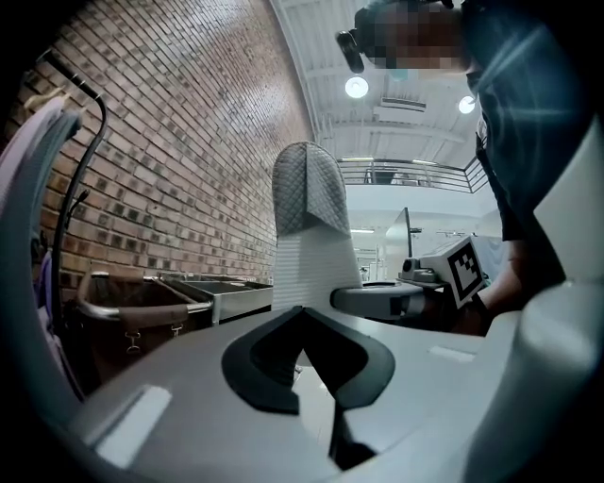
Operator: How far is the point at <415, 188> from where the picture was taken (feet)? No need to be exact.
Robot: 9 ft
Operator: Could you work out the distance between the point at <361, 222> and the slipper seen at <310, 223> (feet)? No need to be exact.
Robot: 12 ft
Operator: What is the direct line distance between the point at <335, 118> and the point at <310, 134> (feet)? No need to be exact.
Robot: 4 ft
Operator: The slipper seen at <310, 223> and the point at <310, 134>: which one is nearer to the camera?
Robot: the slipper seen at <310, 223>
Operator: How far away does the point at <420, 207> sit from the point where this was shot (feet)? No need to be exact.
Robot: 8 ft
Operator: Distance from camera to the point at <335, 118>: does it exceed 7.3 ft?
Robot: yep
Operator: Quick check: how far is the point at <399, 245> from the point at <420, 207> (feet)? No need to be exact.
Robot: 7 ft
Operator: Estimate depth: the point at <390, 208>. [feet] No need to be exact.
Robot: 9 ft
